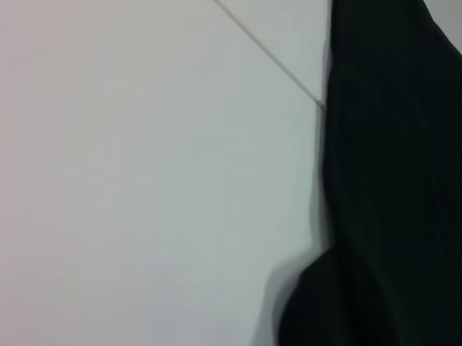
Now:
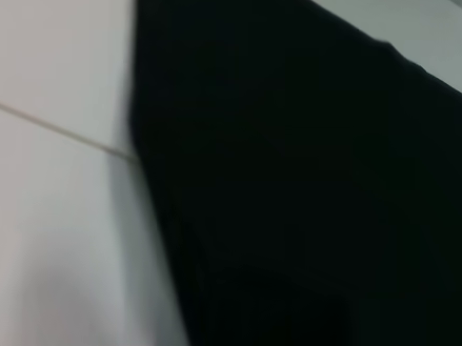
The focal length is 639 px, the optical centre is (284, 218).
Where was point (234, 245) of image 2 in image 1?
[390, 206]
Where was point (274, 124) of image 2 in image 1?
[416, 125]
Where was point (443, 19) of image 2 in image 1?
out of view
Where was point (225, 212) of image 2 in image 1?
[385, 180]
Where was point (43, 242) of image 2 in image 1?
[279, 154]
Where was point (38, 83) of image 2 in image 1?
[276, 35]
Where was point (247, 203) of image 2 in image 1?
[398, 179]
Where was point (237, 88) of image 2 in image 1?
[394, 87]
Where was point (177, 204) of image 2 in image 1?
[356, 160]
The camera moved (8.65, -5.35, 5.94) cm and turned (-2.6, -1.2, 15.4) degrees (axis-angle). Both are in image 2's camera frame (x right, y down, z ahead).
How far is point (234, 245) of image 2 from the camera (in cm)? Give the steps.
Match in image 1: (390, 206)
Lens distortion: small
Corrected for the turn = (390, 206) rotated by (2.6, 1.2, -15.4) degrees = (393, 147)
Parallax in x = 393 − 234 = 159 px
Pixels from centre = 393 − 284 = 109 px
Depth = (focal length × move right − pixels from centre × move ahead) / parallax = (639 × 8.65 − 109 × 5.94) / 159 = (5527.35 − 647.46) / 159 = 4879.89 / 159 = 30.7 cm
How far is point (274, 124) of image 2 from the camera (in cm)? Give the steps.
Match in image 1: (416, 125)
Lens distortion: small
Corrected for the turn = (416, 125) rotated by (2.6, 1.2, -15.4) degrees = (397, 61)
Parallax in x = 397 − 274 = 123 px
Pixels from centre = 397 − 284 = 113 px
Depth = (focal length × move right − pixels from centre × move ahead) / parallax = (639 × 8.65 − 113 × 5.94) / 123 = (5527.35 − 671.22) / 123 = 4856.13 / 123 = 39.5 cm
